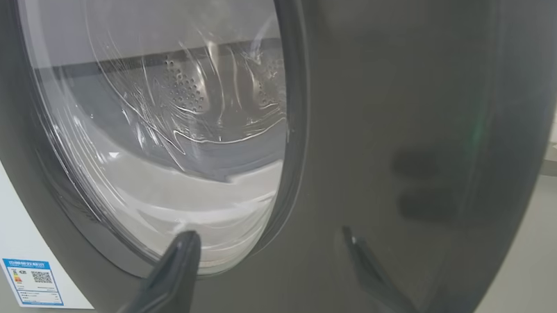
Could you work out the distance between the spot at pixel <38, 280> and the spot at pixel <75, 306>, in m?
0.077 m

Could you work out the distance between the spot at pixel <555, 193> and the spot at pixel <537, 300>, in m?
0.644 m

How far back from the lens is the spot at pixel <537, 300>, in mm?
737 mm

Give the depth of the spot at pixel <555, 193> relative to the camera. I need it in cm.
119.7 cm

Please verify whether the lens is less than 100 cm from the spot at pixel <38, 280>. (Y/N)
Y

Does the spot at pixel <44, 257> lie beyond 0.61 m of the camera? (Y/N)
N

